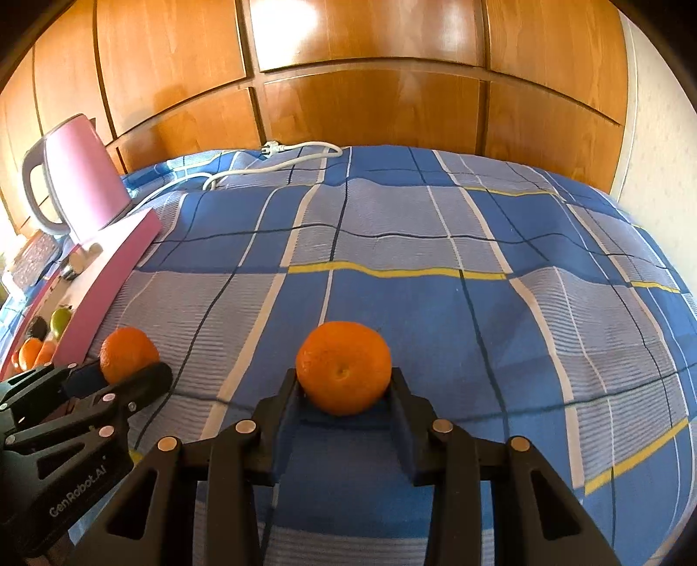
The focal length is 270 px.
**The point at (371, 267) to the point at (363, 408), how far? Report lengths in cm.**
approximately 10.9 cm

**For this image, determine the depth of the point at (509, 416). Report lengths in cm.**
approximately 9.6 cm

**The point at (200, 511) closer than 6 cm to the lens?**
no

